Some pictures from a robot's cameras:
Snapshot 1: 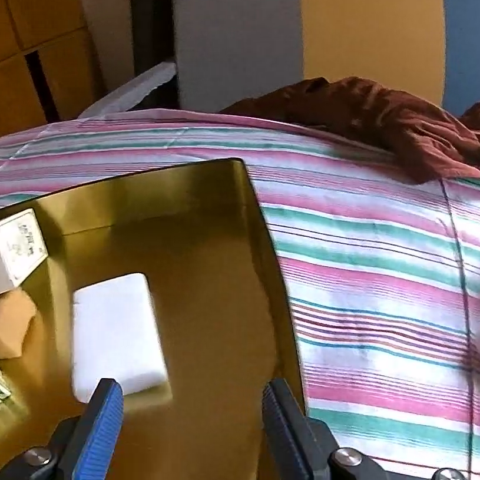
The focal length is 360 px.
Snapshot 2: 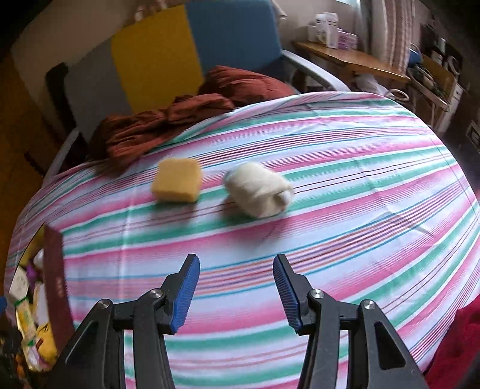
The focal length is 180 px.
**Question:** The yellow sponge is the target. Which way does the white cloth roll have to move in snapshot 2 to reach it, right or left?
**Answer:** left

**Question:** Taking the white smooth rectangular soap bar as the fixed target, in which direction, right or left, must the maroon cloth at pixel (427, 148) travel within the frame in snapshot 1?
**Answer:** left

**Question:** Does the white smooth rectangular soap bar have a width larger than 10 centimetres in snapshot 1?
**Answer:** nope

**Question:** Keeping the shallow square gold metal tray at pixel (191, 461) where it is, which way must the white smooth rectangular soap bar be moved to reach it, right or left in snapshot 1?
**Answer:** right

